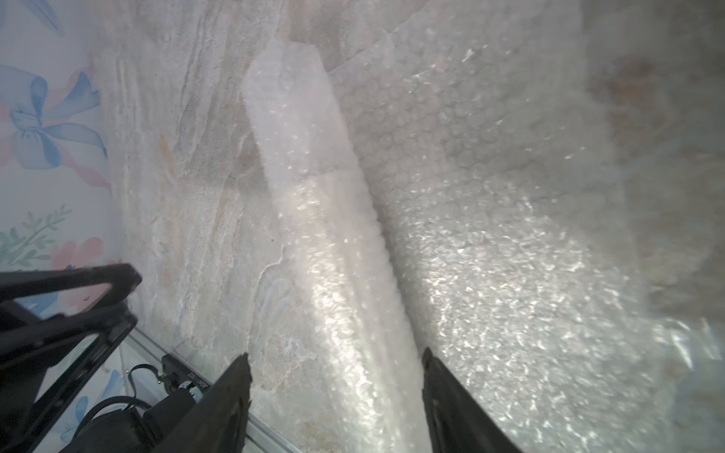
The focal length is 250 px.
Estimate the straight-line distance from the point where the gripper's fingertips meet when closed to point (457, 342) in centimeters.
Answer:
12.5

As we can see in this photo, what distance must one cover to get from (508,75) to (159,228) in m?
0.467

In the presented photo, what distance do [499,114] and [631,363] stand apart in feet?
0.491

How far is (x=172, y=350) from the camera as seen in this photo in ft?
1.429

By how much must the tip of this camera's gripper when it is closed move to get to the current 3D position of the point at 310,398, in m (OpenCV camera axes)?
(-0.042, 0.123, 0.180)

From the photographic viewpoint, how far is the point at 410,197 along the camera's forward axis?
0.620 ft

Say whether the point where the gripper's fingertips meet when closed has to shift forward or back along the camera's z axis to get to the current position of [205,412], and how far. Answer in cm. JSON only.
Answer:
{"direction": "back", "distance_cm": 2.7}

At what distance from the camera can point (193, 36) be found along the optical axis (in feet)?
0.940

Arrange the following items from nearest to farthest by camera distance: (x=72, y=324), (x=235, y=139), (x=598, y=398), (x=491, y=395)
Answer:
(x=72, y=324)
(x=598, y=398)
(x=491, y=395)
(x=235, y=139)

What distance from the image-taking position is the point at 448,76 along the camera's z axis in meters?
0.165

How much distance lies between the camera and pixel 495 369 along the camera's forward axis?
0.176 meters

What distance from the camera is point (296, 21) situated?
217 mm

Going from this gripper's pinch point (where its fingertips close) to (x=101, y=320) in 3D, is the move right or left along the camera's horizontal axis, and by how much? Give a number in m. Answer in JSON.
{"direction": "left", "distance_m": 0.129}

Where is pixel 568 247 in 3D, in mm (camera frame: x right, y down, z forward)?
(127, 11, 146)

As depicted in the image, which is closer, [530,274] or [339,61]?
[530,274]

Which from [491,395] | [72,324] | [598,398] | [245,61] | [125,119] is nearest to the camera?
[72,324]

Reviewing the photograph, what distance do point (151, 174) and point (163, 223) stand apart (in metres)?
0.071

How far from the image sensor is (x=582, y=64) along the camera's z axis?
0.133m

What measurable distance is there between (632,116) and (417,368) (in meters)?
0.180

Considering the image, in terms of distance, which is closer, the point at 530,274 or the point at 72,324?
the point at 72,324

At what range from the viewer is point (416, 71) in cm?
17.5

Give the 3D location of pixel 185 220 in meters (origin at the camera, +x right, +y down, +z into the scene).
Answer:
(-0.226, -0.008, 0.353)

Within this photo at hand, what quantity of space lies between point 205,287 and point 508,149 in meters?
0.374

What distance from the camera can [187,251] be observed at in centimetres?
36.2

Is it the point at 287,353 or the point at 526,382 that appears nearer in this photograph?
the point at 526,382

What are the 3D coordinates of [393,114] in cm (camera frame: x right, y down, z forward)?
(3.3, -7.7, 18.7)

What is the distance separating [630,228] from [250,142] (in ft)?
0.969
